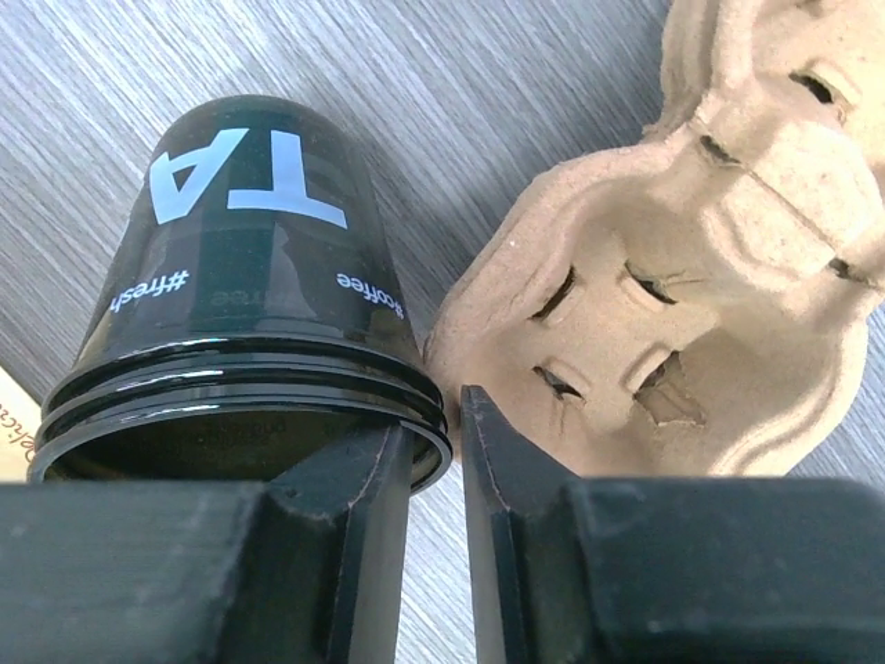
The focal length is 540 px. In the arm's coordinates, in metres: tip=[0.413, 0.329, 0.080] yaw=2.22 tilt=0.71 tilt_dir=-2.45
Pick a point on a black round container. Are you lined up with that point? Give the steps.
Black round container: at (250, 339)
Spot straight below the gripper: (434, 396)
Offset right in the picture ~ -0.030 m
Offset up in the picture ~ 0.024 m
Picture right, in the arm's axes = (cos(yaw), sin(yaw)) = (cos(2.22), sin(2.22)) = (-0.605, 0.797)
Picture up, in the arm's axes = (-sin(yaw), cos(yaw)) = (-0.797, -0.605)
Move = offset right * picture right + offset up * picture up = -0.030 * (-0.605, 0.797) + 0.024 * (-0.797, -0.605) = (-0.001, -0.038) m
Goal = tip + move = (0.413, 0.329) + (-0.001, -0.038) = (0.412, 0.291) m
Distance to move = sqrt((-0.001)**2 + (-0.038)**2) = 0.038 m
Lined up (within 0.02 m)? 0.038 >= 0.02, so no
